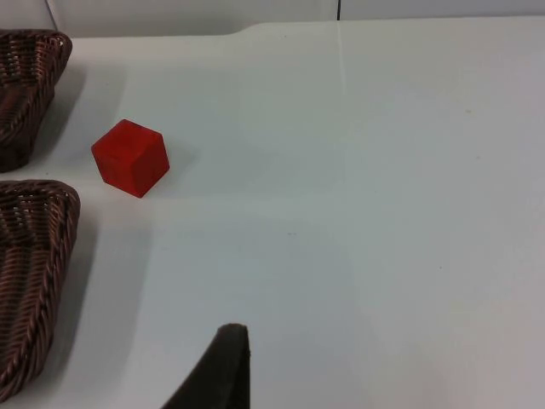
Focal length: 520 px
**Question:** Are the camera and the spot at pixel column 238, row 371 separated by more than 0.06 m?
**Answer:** Yep.

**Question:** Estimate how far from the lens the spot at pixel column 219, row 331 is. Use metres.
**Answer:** 0.425 m.

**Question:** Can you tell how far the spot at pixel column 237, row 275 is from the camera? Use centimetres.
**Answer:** 46.1 cm.

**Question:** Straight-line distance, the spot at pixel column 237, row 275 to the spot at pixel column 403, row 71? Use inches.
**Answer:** 14.1 in.

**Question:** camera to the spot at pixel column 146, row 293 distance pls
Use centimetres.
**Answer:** 45.3 cm.

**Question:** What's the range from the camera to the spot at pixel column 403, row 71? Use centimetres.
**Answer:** 64.8 cm.

